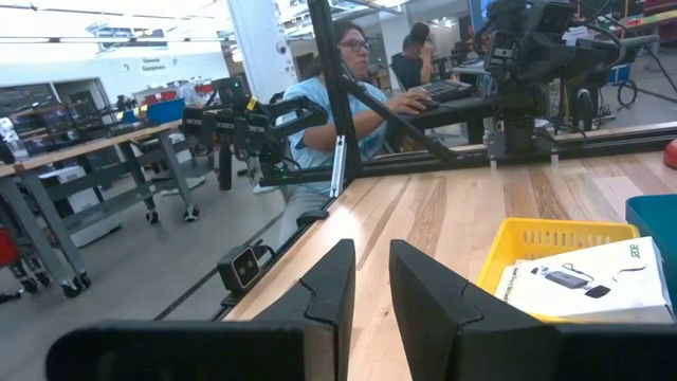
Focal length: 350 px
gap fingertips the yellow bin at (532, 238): 0.31 meters.
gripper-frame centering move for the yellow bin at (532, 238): Right by 0.19 meters, down by 0.11 meters.
